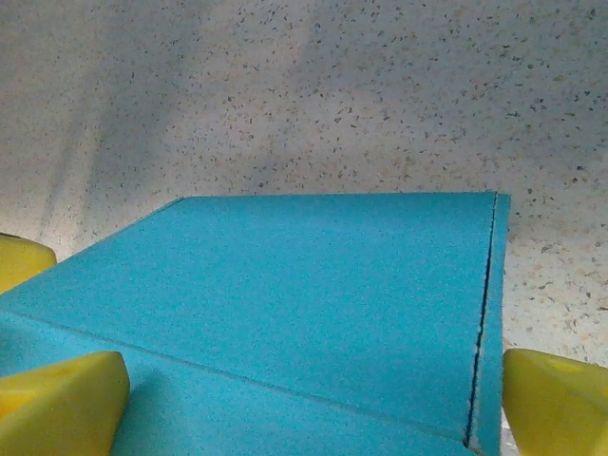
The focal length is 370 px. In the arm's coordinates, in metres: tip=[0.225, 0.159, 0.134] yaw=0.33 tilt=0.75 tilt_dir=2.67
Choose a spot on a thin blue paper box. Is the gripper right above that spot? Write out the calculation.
Thin blue paper box: at (279, 325)
Going straight down, the gripper lands at: (310, 369)
Offset right in the picture: about -0.013 m
Offset up in the picture: about 0.009 m
Picture right, in the arm's axes = (cos(yaw), sin(yaw)) = (cos(0.33), sin(0.33)) = (0.946, 0.324)
Picture up, in the arm's axes = (-sin(yaw), cos(yaw)) = (-0.324, 0.946)
Move = offset right * picture right + offset up * picture up = -0.013 * (0.946, 0.324) + 0.009 * (-0.324, 0.946) = (-0.015, 0.004) m
Target = tip + move = (0.225, 0.159) + (-0.015, 0.004) = (0.210, 0.163) m
Distance to move = sqrt((-0.015)^2 + 0.004^2) = 0.016 m
Lined up (within 0.02 m)? 0.016 < 0.02, so yes
